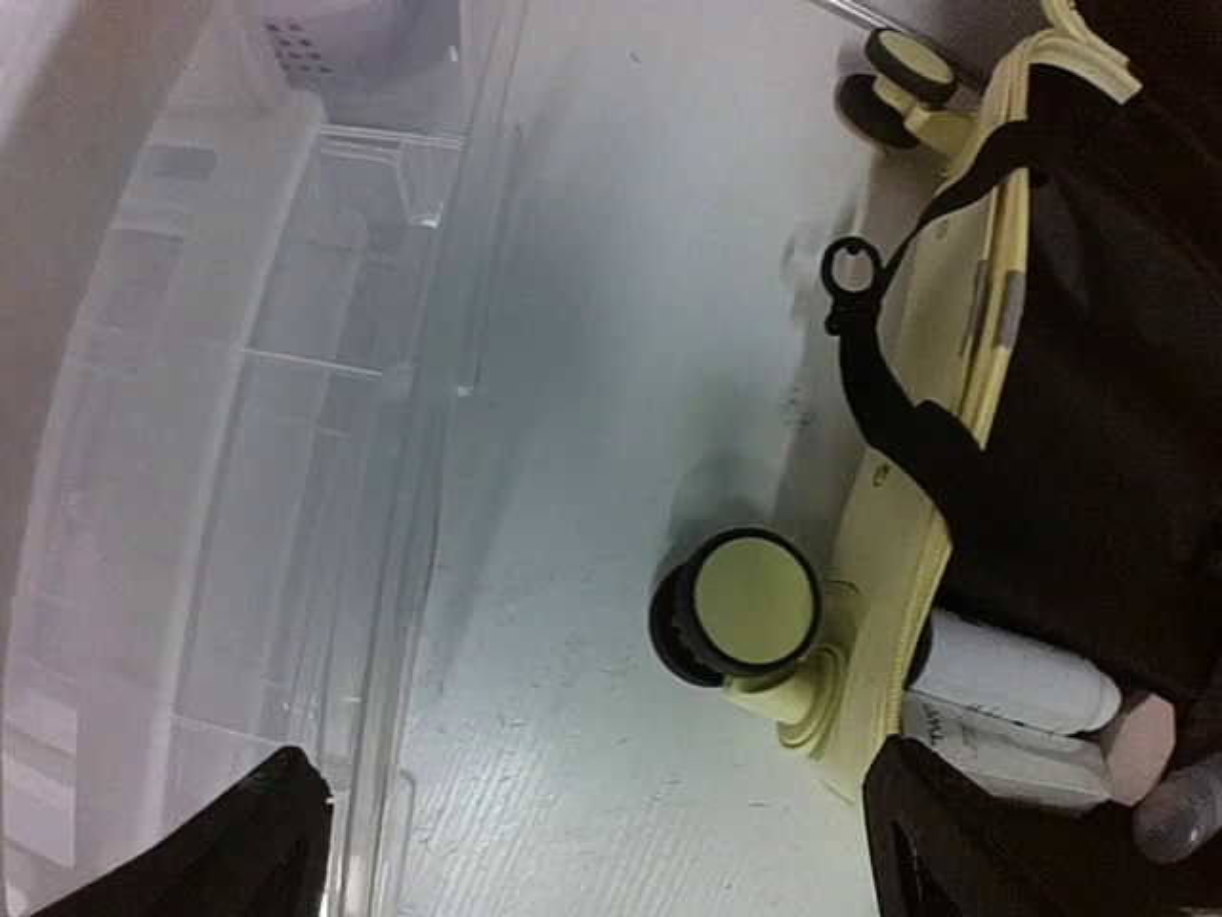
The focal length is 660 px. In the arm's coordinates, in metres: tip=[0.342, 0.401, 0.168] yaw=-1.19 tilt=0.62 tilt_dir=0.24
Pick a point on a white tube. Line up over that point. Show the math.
White tube: at (1012, 673)
Where the gripper would land: (559, 652)
Error right in the image: about 0.196 m
Error up in the image: about -0.020 m
Image right, in the arm's axes = (cos(yaw), sin(yaw)) = (cos(-1.19), sin(-1.19)) = (0.372, -0.928)
Image up, in the arm's axes = (-sin(yaw), cos(yaw)) = (0.928, 0.372)
Move = error right * image right + error up * image up = 0.196 * (0.372, -0.928) + (-0.020) * (0.928, 0.372) = (0.054, -0.189) m
Target = tip + move = (0.342, 0.401) + (0.054, -0.189) = (0.396, 0.212) m
Distance to move = sqrt(0.054^2 + (-0.189)^2) = 0.197 m
Lined up before moving (within 0.02 m)? 0.197 >= 0.02, so no
